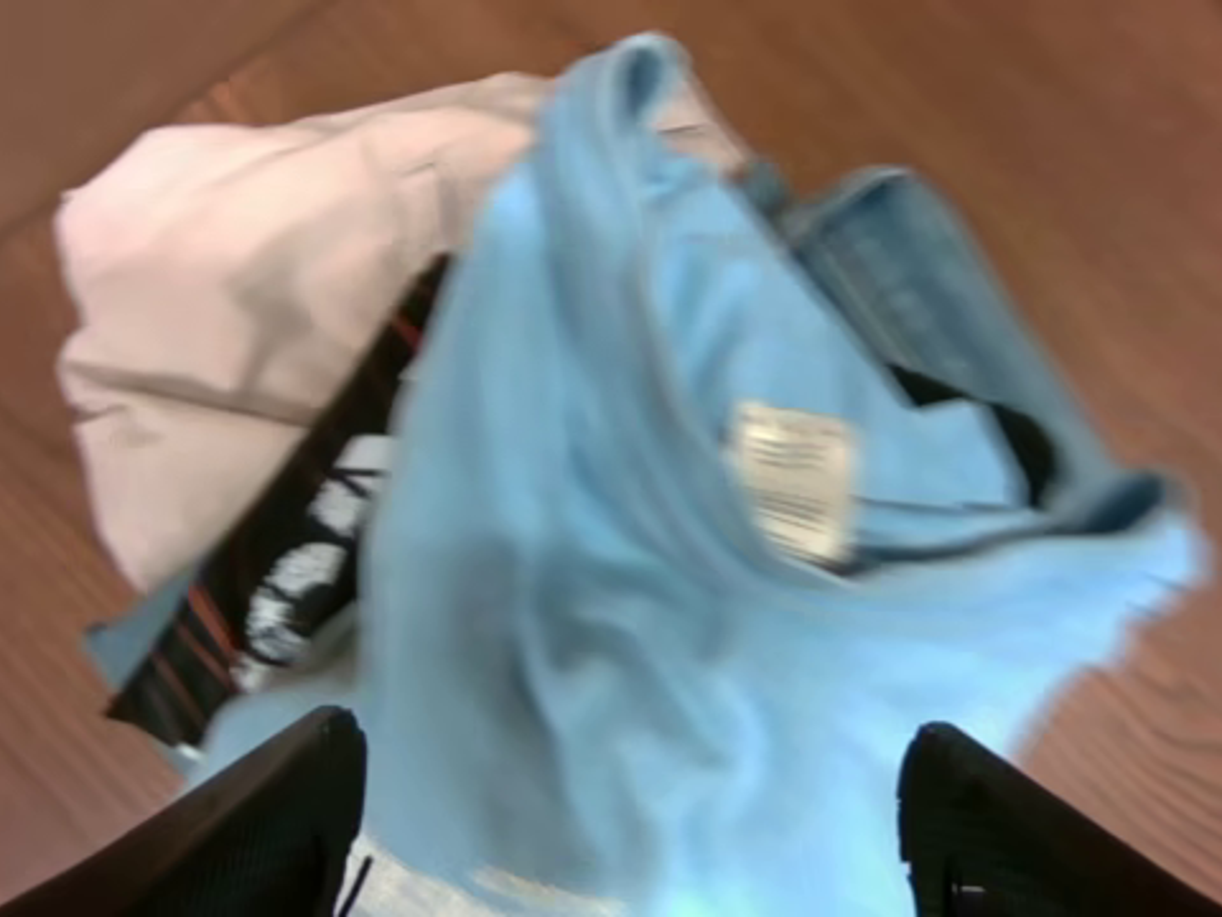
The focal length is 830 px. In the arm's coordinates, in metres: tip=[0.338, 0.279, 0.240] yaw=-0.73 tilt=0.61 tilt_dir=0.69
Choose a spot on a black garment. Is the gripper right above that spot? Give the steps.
Black garment: at (306, 551)
Going straight down, the gripper lands at: (593, 677)
Offset right in the picture ≈ -0.076 m
Offset up in the picture ≈ 0.027 m
Picture right, in the arm's axes = (cos(yaw), sin(yaw)) = (cos(-0.73), sin(-0.73)) = (0.745, -0.667)
Picture up, in the arm's axes = (-sin(yaw), cos(yaw)) = (0.667, 0.745)
Move = offset right × picture right + offset up × picture up = -0.076 × (0.745, -0.667) + 0.027 × (0.667, 0.745) = (-0.039, 0.071) m
Goal = tip + move = (0.338, 0.279) + (-0.039, 0.071) = (0.299, 0.350) m
Length of the move = √((-0.039)² + 0.071²) = 0.081 m
Lined up (within 0.02 m)? 0.081 ≥ 0.02, so no
